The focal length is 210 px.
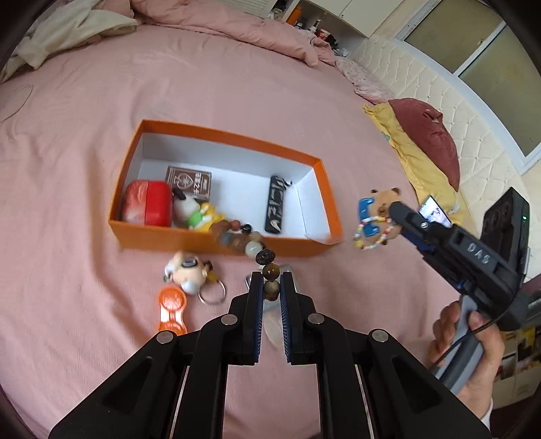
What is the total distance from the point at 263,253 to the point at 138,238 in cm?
11.8

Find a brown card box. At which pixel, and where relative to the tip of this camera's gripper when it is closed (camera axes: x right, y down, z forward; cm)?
[188,180], offset (-9.2, -8.7, 9.3)

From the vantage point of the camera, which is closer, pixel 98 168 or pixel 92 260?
pixel 92 260

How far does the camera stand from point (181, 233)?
0.16 meters

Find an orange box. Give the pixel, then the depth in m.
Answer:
(145, 233), 0.151 m

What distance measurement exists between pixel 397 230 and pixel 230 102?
0.38m

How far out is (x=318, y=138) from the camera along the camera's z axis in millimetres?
427

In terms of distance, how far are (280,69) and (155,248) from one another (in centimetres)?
71.3

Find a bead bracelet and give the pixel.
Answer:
(251,248)

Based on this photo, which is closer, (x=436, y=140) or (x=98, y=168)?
(x=98, y=168)

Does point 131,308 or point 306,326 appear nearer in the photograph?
point 306,326

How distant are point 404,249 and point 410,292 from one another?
100 mm

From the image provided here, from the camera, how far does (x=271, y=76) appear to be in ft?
1.68

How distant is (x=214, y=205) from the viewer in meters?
0.25

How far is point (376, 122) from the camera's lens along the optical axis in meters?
0.72

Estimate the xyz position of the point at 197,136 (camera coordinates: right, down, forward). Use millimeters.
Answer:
(-83, -104, 216)

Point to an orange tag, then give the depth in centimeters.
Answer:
[172, 309], 16.6 centimeters

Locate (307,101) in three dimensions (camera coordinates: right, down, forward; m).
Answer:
(0.109, -0.357, 0.510)

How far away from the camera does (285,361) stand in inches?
7.68

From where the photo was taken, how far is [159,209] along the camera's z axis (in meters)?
0.16

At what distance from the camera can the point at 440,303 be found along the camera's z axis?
0.39 m

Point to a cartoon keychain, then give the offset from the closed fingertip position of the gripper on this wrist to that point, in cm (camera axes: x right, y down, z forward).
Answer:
(187, 270), offset (-7.4, 0.5, 4.6)

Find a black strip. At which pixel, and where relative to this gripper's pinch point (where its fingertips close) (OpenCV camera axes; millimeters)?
[276, 209], offset (10, -57, 146)
